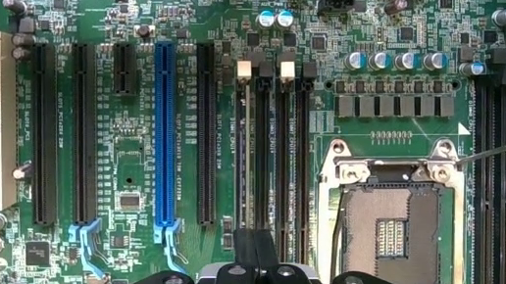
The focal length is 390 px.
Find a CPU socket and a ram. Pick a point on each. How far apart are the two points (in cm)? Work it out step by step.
CPU socket: pixel (395, 224), depth ~ 19.9 cm
Ram: pixel (241, 150), depth ~ 19.7 cm
Difference across the image ~ 8.9 cm
Depth difference = 19.9 - 19.7 = 0.2 cm
Distance = sqrt(difference across the image**2 + depth difference**2) = sqrt(8.9**2 + 0.2**2) = 8.9 cm
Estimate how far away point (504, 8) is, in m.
0.200
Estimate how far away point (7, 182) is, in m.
0.187
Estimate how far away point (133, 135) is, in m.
0.198
